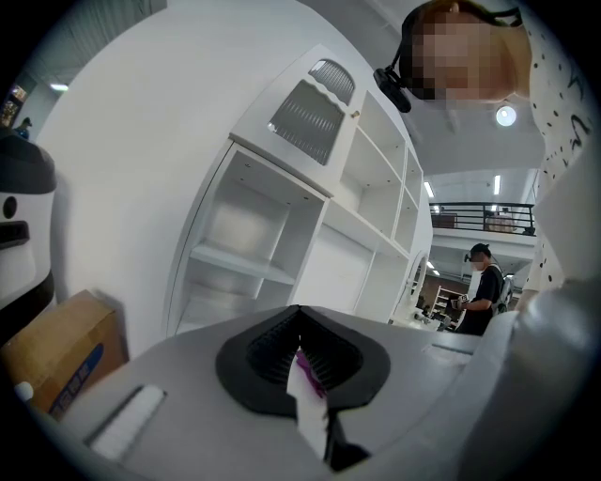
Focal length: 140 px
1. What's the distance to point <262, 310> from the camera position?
About 0.454 m.
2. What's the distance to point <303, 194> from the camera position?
About 0.384 m.
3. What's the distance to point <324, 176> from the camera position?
About 0.347 m.
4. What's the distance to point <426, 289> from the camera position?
About 5.603 m.
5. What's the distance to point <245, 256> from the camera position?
About 0.411 m.
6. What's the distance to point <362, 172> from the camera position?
About 0.654 m.
